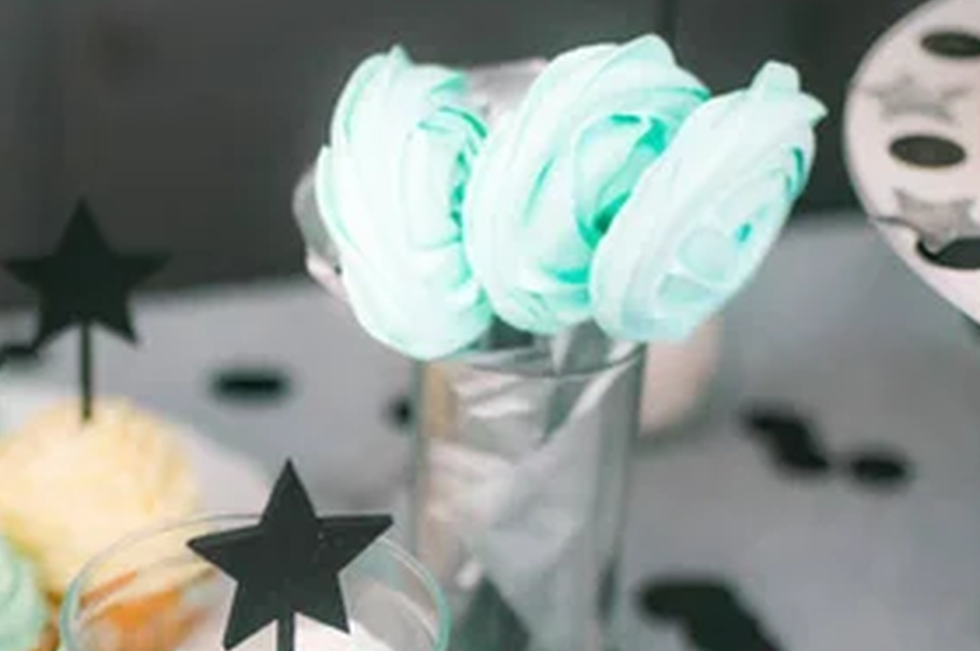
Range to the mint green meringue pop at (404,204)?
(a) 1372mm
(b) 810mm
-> (b) 810mm
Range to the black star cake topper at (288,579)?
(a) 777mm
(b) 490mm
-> (a) 777mm
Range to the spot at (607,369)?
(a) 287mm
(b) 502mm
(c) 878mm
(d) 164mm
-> (c) 878mm
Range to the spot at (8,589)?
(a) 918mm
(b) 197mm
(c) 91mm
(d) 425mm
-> (a) 918mm
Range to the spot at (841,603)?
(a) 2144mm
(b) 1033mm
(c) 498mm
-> (b) 1033mm
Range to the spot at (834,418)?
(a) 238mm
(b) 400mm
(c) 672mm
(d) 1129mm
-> (d) 1129mm
